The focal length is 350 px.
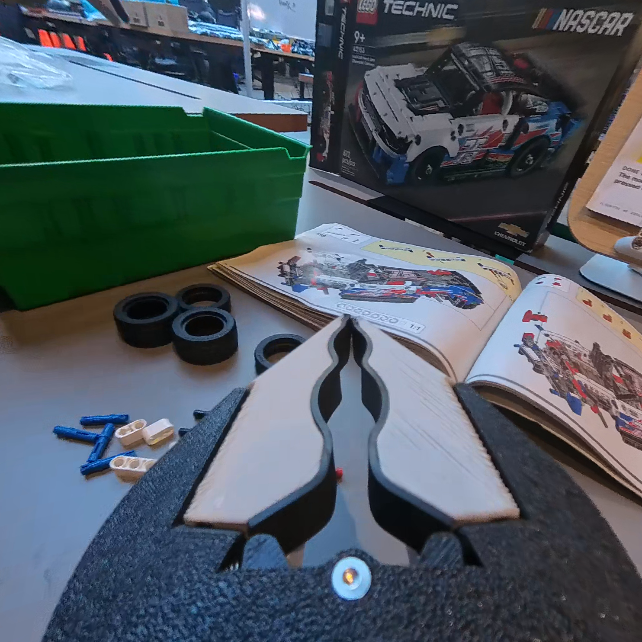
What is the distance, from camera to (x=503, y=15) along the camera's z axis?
423 mm

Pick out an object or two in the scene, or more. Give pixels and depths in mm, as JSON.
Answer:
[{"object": "open instruction booklet", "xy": [411, 282], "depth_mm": 326}]

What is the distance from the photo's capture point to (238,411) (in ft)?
0.289

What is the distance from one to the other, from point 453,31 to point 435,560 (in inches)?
23.62

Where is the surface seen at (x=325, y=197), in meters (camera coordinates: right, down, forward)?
(0.013, -0.192, 0.585)

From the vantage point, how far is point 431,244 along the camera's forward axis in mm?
470

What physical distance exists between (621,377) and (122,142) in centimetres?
56.2

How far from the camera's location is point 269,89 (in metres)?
4.262

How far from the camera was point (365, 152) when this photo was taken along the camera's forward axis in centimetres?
63.1

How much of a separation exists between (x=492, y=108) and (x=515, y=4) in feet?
0.313

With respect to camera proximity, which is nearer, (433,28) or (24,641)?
(24,641)

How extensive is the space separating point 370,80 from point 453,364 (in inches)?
20.79

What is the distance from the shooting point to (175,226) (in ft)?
1.091

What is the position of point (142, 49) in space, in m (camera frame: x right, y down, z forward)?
(-1.329, -2.034, 3.058)

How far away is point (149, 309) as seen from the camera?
0.288 m

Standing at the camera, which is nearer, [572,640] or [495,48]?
[572,640]

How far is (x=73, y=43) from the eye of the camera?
3930 millimetres

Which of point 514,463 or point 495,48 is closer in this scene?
point 514,463
